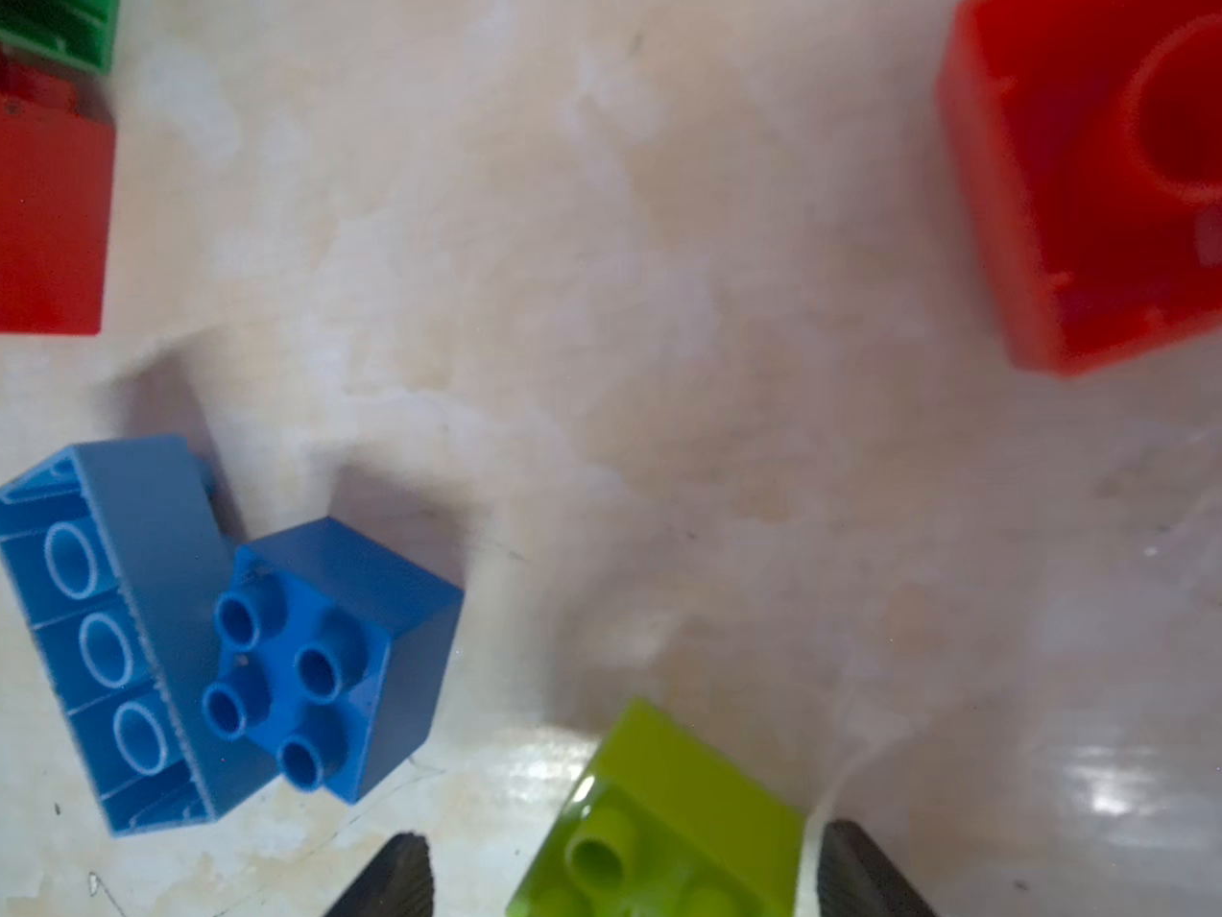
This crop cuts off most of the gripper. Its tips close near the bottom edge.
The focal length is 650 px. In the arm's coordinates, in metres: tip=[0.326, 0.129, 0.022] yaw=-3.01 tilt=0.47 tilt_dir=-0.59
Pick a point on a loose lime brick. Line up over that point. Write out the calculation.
Loose lime brick: at (659, 882)
Where the gripper would land: (628, 867)
Error right in the picture ≈ 0.006 m
Error up in the picture ≈ 0.002 m
Picture right, in the arm's axes = (cos(yaw), sin(yaw)) = (cos(-3.01), sin(-3.01)) = (-0.991, -0.131)
Picture up, in the arm's axes = (-sin(yaw), cos(yaw)) = (0.131, -0.991)
Move = error right × picture right + error up × picture up = 0.006 × (-0.991, -0.131) + 0.002 × (0.131, -0.991) = (-0.006, -0.003) m
Goal = tip + move = (0.326, 0.129) + (-0.006, -0.003) = (0.320, 0.126) m
Length of the move = √((-0.006)² + (-0.003)²) = 0.007 m
Already lined up (within 0.02 m)? 0.007 < 0.02, so yes
